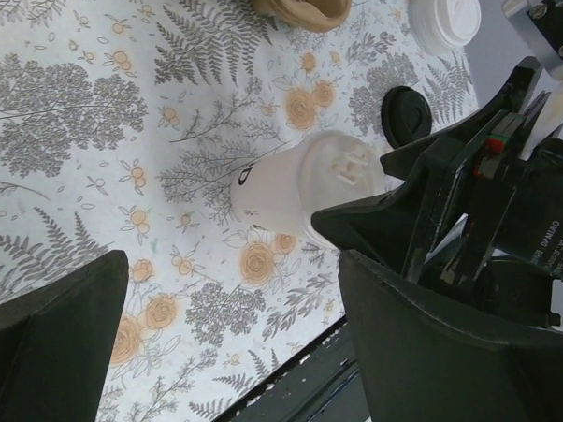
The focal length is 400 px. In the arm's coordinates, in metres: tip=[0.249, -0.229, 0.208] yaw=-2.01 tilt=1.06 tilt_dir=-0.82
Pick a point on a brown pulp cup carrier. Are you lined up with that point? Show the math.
Brown pulp cup carrier: pixel (306, 5)
Spot straight below the gripper: (95, 240)
Error right in the image ≈ 0.165 m
Error up in the image ≈ 0.216 m
Image right, in the arm's axes = (cos(yaw), sin(yaw)) = (cos(-2.01), sin(-2.01)) = (-0.425, -0.905)
Image up, in the arm's axes = (-sin(yaw), cos(yaw)) = (0.905, -0.425)
Move = error right × image right + error up × image up = 0.165 × (-0.425, -0.905) + 0.216 × (0.905, -0.425) = (0.125, -0.241) m
Goal = tip + move = (0.249, -0.229) + (0.125, -0.241) = (0.374, -0.470) m
Length of the move = √(0.125² + (-0.241)²) = 0.271 m
Lined up (within 0.02 m)? 0.271 ≥ 0.02, so no
